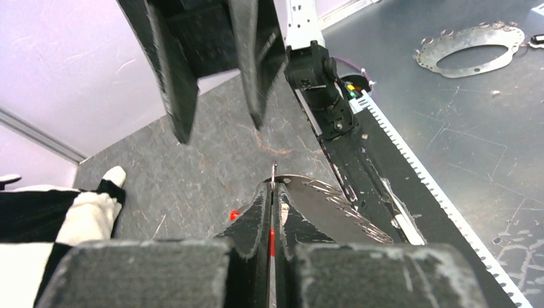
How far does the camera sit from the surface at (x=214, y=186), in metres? 0.597
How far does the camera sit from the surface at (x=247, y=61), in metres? 0.158
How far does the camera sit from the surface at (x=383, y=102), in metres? 0.540
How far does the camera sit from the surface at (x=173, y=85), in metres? 0.169
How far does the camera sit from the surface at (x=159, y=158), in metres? 0.723
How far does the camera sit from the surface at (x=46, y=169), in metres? 0.792
